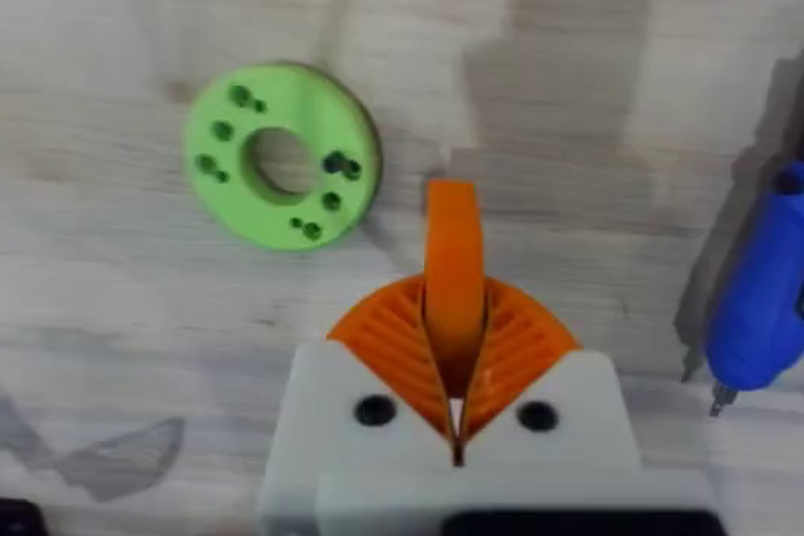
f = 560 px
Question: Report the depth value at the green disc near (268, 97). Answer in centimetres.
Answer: 24.8 centimetres.

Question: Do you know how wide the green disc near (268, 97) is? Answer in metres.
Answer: 0.091 metres.

